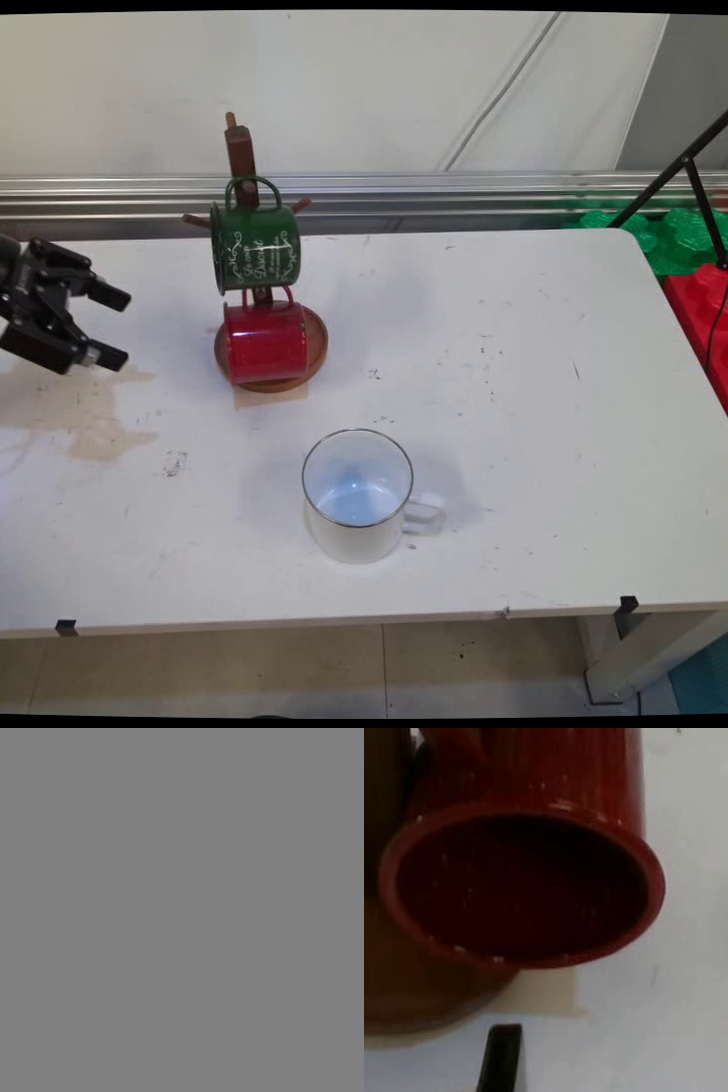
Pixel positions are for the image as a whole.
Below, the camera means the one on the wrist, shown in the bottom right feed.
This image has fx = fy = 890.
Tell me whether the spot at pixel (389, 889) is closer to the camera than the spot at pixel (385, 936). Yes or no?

Yes.

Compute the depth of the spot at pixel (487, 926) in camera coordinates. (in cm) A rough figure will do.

Approximately 35 cm.

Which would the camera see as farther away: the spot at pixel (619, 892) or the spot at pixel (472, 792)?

The spot at pixel (619, 892).

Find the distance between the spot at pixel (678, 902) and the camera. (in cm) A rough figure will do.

Approximately 41 cm.

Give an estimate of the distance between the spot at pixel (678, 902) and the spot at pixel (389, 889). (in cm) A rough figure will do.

Approximately 15 cm.

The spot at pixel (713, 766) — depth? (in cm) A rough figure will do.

Approximately 45 cm.

